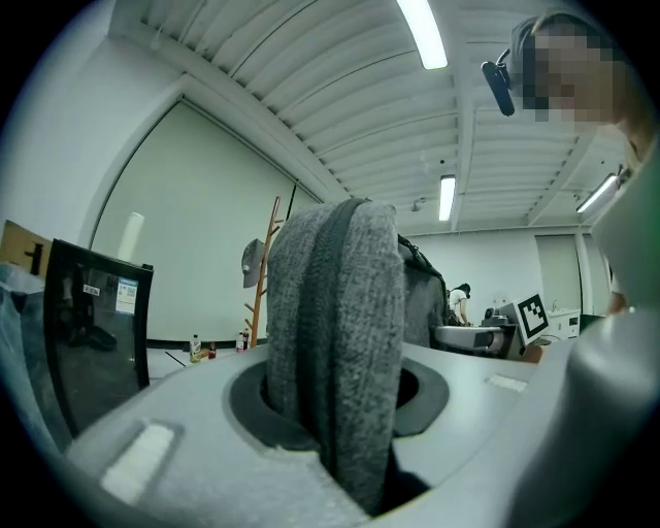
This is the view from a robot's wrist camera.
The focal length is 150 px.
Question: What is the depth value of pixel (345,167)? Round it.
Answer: 2.1 metres

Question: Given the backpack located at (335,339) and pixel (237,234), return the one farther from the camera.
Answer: pixel (237,234)

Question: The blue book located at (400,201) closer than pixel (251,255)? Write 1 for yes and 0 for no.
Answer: no blue book visible

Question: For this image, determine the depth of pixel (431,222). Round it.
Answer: 3.2 metres

